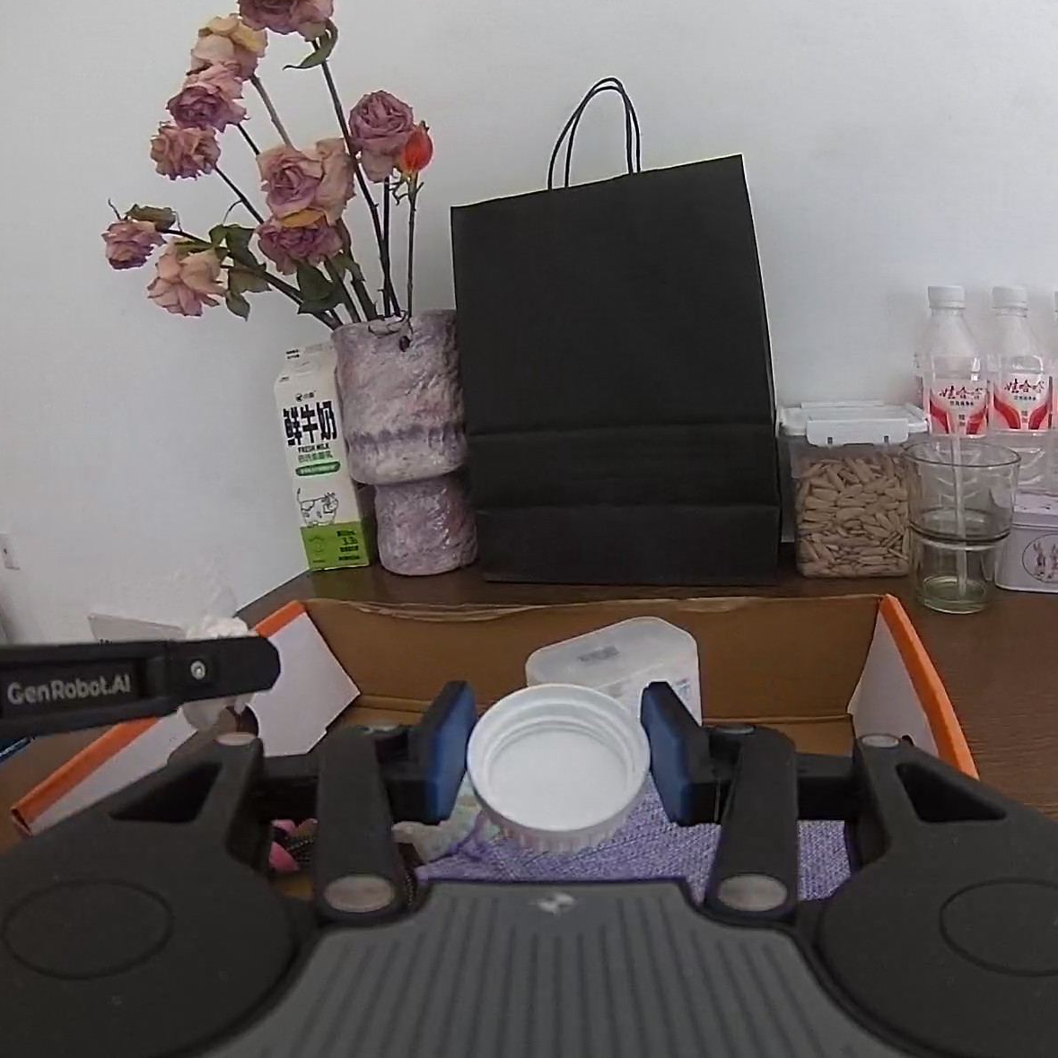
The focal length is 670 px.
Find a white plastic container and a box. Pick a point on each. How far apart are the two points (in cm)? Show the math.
White plastic container: at (616, 655), depth ≈ 25.0 cm
Box: at (773, 637), depth ≈ 30.7 cm
Offset in the image plane ≈ 8.1 cm
Depth offset = 30.7 - 25.0 = 5.7 cm
Total distance = √(offset in the image plane² + depth offset²) = √(8.1² + 5.7²) = 9.9 cm
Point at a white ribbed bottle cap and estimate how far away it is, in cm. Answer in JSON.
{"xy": [558, 776], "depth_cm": 11.8}
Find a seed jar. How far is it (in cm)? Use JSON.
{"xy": [850, 498], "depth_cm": 46.3}
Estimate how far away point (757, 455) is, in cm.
47.2
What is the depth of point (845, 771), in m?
0.09
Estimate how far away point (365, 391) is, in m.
0.56
